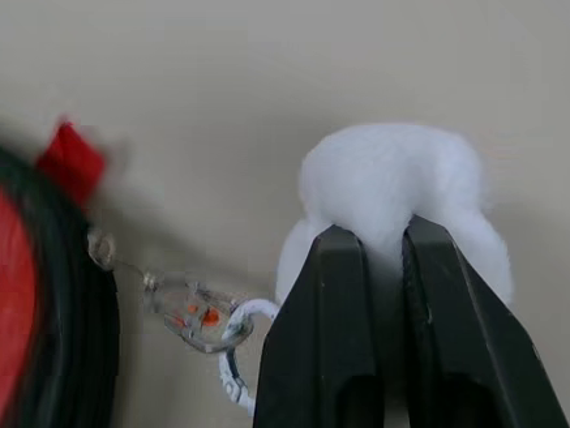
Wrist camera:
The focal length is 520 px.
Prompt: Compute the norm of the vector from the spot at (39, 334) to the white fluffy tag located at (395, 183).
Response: Estimated: 11.5 cm.

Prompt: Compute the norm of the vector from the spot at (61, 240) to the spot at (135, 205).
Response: Estimated: 2.6 cm.

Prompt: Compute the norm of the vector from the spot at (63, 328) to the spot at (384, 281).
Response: Estimated: 10.7 cm.

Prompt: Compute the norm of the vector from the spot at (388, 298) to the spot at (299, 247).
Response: Estimated: 3.5 cm.

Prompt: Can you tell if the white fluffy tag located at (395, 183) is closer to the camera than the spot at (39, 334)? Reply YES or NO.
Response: YES.

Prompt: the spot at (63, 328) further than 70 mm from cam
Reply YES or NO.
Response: YES.

